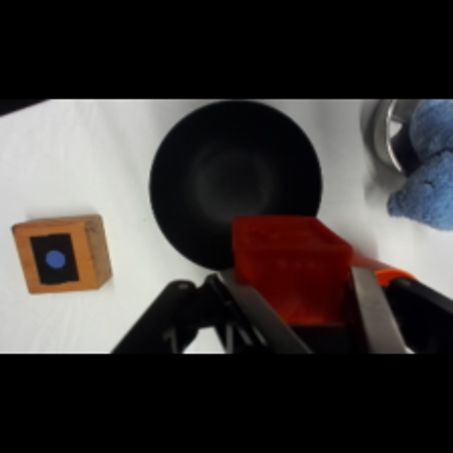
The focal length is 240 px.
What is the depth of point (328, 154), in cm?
30.0
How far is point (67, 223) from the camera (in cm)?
28.3
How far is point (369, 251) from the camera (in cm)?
32.8
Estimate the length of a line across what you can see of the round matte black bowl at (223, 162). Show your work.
Actual size ~ 17.2 cm
Edge pixels: (158, 224), (302, 134)
Size in pixels = sqrt((302 - 158)**2 + (224 - 134)**2) = 170 px
